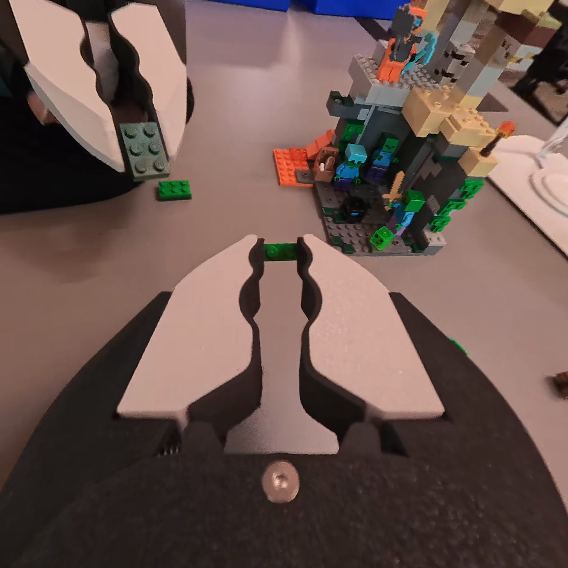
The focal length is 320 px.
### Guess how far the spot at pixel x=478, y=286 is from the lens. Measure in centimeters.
26.8cm

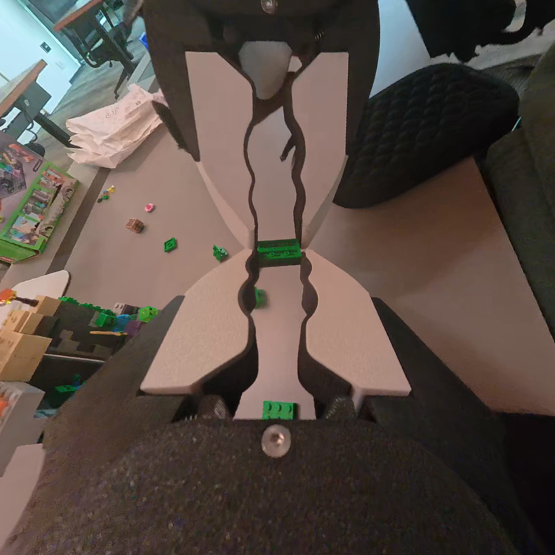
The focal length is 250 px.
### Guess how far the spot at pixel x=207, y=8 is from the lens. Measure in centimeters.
9.1cm

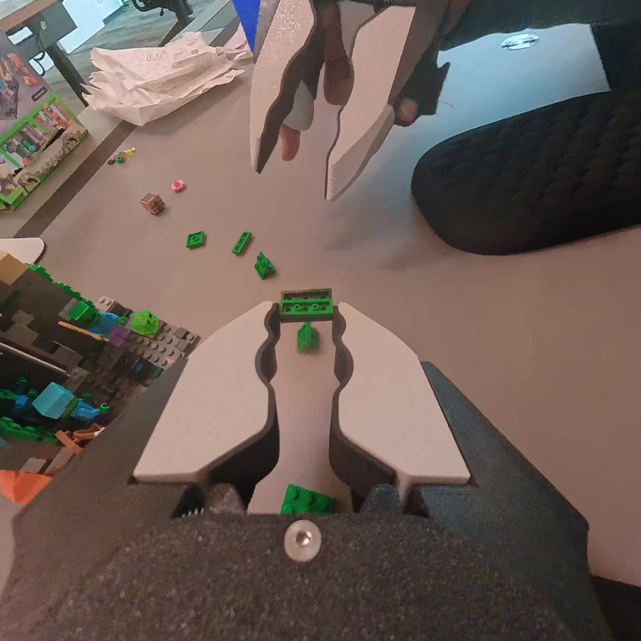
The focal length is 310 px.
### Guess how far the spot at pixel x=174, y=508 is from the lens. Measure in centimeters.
5.4cm

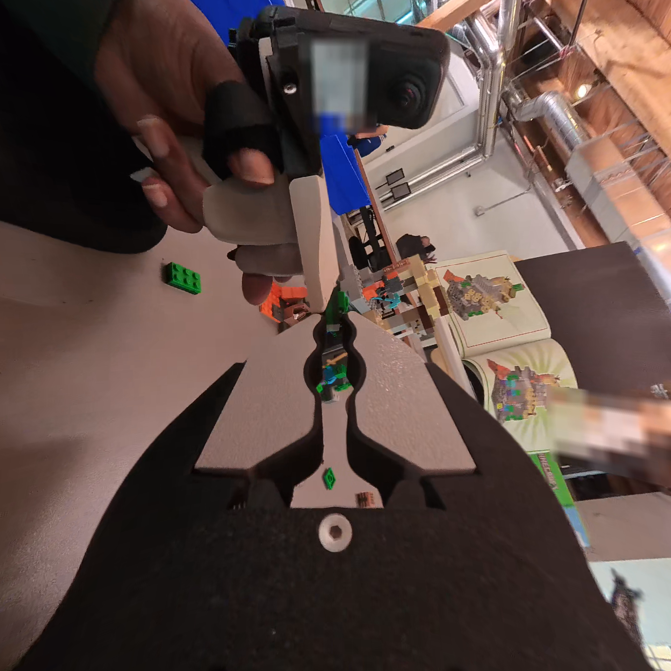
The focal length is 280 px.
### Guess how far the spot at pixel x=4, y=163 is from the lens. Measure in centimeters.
12.2cm

